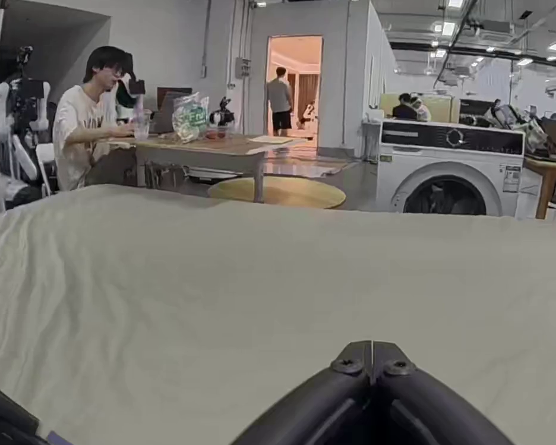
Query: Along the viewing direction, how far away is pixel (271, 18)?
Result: 5.90 meters, roughly.
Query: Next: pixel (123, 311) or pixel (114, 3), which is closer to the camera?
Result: Pixel (123, 311) is the nearer one.
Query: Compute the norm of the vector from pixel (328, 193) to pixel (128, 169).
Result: I'd say 1.13 meters.
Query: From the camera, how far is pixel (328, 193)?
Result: It's about 1.92 meters away.
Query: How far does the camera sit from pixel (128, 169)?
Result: Roughly 1.75 meters from the viewpoint.
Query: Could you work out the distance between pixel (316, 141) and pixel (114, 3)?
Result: Straight line: 4.37 meters.
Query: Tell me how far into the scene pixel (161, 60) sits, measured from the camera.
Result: I'd say 5.24 meters.
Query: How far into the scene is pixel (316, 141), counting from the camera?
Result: That's 6.36 meters.
